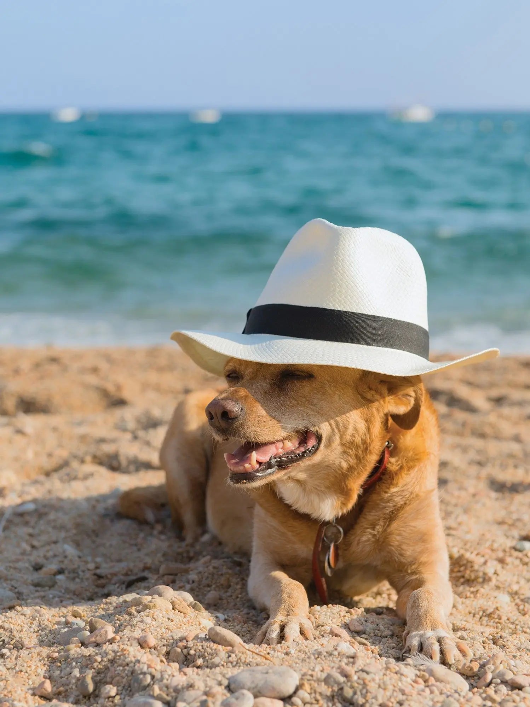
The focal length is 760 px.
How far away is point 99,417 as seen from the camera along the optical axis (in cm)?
585

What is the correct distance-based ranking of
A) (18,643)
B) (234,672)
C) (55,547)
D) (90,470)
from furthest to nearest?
(90,470), (55,547), (18,643), (234,672)

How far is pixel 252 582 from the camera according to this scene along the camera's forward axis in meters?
3.41

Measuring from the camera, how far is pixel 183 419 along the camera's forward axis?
4594mm

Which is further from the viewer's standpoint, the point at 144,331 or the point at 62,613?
the point at 144,331

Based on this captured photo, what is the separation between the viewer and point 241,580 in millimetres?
3693

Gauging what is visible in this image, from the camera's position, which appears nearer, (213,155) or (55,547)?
(55,547)

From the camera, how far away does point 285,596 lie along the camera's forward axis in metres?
3.05

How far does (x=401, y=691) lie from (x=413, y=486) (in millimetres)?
1178

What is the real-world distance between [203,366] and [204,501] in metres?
1.14

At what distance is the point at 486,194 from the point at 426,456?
20.1 m

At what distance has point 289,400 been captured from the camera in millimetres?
2980

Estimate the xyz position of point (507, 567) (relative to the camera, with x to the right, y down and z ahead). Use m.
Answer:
(1.17, 1.04, 3.68)

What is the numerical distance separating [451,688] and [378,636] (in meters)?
0.61

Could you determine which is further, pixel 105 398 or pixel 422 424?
pixel 105 398

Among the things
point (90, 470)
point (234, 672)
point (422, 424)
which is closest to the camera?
point (234, 672)

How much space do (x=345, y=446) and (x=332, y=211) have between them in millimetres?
16702

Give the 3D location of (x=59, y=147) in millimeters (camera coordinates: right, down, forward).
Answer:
(-9851, -9902, 36656)

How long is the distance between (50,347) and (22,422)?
292cm

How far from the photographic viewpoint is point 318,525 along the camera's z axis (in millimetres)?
3334

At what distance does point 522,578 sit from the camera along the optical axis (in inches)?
142

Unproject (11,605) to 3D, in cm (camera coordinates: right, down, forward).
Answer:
(-106, 105, 319)

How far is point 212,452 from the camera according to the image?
458 cm
